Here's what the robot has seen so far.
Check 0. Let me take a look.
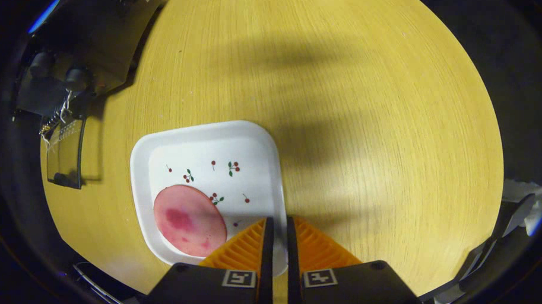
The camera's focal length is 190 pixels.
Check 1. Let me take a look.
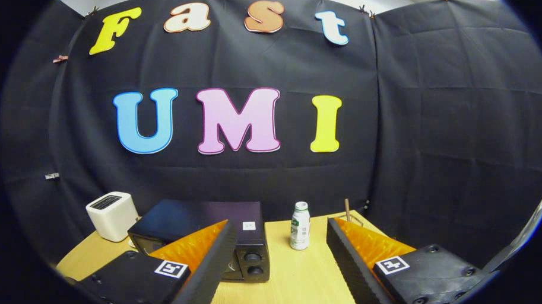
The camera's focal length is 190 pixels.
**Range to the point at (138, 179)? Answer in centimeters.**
About 78.3 cm

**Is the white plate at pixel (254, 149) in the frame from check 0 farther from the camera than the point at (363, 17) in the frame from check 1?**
No

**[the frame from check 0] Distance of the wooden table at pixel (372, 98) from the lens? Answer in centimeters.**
About 15.2 cm

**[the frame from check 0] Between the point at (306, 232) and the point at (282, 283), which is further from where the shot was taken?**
The point at (282, 283)

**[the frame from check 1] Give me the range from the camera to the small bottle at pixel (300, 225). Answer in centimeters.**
About 55.0 cm

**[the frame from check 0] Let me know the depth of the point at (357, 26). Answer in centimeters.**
About 15.7 cm

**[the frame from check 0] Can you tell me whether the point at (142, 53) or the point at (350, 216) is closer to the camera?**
The point at (350, 216)

